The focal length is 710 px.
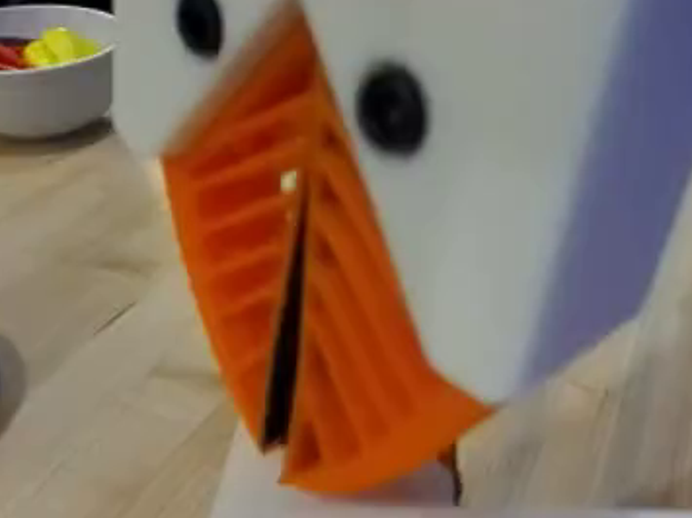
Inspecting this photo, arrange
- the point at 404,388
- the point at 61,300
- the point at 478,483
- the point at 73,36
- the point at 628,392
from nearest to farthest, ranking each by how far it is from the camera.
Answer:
the point at 404,388 < the point at 478,483 < the point at 628,392 < the point at 61,300 < the point at 73,36

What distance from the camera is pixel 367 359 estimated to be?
0.114m

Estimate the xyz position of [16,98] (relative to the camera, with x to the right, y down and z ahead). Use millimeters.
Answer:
(-233, -115, 548)

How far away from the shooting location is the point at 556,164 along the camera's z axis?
73 mm

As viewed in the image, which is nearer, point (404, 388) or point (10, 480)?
point (404, 388)

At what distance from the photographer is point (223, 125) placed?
0.427ft

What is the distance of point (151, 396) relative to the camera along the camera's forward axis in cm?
38.1

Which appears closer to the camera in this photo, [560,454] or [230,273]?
[230,273]

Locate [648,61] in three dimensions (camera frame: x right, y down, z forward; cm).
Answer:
(3.1, -2.0, 6.9)

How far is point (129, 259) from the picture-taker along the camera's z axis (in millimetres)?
476

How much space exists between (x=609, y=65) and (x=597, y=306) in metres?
0.032

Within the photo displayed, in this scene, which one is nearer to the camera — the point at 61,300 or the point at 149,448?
the point at 149,448

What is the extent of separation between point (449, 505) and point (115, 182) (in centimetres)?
48.9

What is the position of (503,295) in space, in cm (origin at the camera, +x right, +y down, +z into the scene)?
(1.9, 0.4, 8.2)

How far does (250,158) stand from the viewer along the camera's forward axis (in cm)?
13.3

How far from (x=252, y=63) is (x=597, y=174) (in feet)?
0.205

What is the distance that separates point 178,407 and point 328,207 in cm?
28.6

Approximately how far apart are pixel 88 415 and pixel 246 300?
262 millimetres

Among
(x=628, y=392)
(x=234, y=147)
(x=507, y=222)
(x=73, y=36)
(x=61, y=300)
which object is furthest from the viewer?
(x=73, y=36)

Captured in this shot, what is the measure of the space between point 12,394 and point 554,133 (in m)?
0.375

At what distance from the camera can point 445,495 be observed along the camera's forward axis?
4.48 inches

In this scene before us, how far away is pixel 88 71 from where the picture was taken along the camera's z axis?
0.562 meters

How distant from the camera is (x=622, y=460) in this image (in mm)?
337
